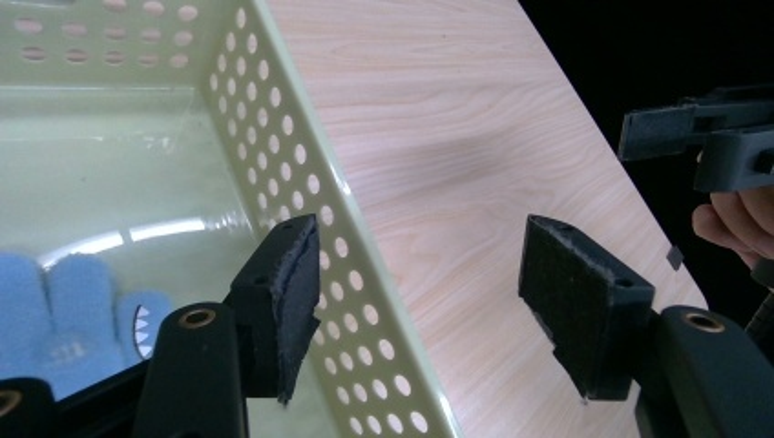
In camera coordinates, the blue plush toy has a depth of 5.6 in.
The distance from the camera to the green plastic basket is 8.2 in.
